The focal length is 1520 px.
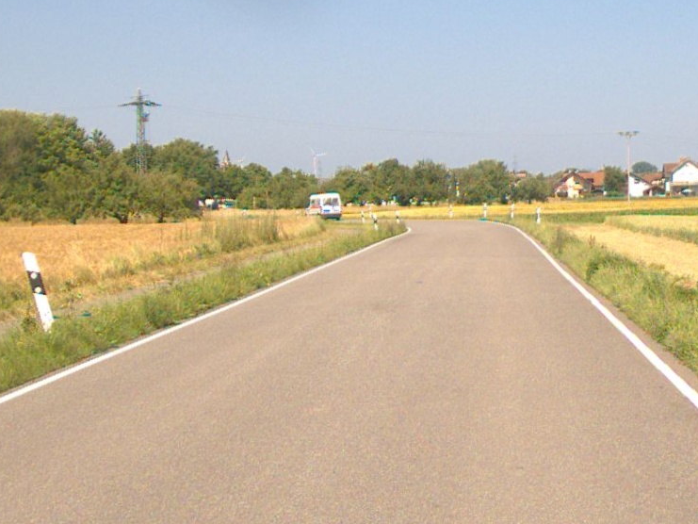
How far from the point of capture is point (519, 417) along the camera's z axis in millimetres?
10599

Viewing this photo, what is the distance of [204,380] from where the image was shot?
1361 centimetres

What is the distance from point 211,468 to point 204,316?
13.0 meters

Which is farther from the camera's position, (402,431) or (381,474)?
(402,431)

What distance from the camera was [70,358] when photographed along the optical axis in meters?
15.8

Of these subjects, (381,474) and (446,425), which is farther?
(446,425)

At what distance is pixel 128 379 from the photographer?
14.0 meters

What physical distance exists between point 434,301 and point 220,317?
10.4 feet

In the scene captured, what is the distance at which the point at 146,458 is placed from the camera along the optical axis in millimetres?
9594

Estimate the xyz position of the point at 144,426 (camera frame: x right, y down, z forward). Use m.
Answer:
(-1.40, 1.09, 10.89)

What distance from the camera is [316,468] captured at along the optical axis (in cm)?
865

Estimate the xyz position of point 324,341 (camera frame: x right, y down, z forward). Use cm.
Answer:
(-26, 81, 1658)

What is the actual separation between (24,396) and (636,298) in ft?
30.4

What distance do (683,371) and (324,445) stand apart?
4823 millimetres

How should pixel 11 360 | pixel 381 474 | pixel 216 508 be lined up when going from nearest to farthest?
pixel 216 508
pixel 381 474
pixel 11 360

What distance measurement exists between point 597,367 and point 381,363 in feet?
6.57

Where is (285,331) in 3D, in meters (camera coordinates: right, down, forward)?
(-0.75, 0.79, 18.54)

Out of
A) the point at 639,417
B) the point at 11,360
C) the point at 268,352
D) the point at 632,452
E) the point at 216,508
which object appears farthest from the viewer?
the point at 268,352

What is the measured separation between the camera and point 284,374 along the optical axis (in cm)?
1367

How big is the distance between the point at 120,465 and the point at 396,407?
8.21 feet

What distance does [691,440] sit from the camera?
9627 mm

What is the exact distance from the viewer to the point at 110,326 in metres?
17.7

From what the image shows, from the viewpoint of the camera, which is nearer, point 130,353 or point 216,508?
point 216,508
